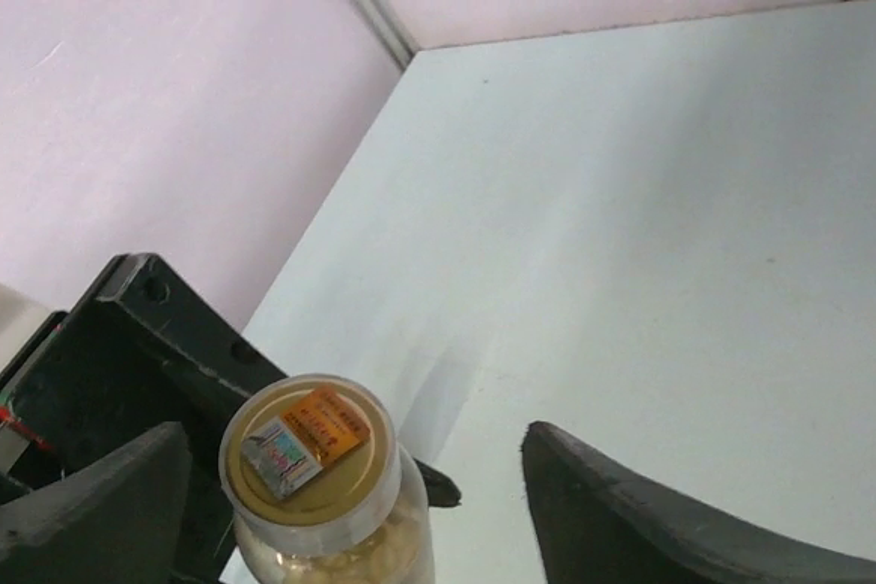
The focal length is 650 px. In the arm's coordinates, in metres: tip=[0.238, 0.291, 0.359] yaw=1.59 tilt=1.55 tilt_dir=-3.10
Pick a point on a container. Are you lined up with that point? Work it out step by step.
Container: at (318, 473)
Going straight down, the gripper lands at: (355, 438)
Offset right in the picture: about -0.004 m
Offset up in the picture: about -0.012 m
Picture right, in the arm's axes = (cos(yaw), sin(yaw)) = (cos(1.59), sin(1.59)) = (-0.019, 1.000)
Picture up, in the arm's axes = (-sin(yaw), cos(yaw)) = (-1.000, -0.019)
Move = offset right * picture right + offset up * picture up = -0.004 * (-0.019, 1.000) + (-0.012) * (-1.000, -0.019) = (0.012, -0.004) m
Target = tip + move = (0.238, 0.291) + (0.012, -0.004) = (0.250, 0.287) m
Length of the move = sqrt(0.012^2 + (-0.004)^2) = 0.013 m
Lined up (within 0.02 m)? 0.013 < 0.02, so yes
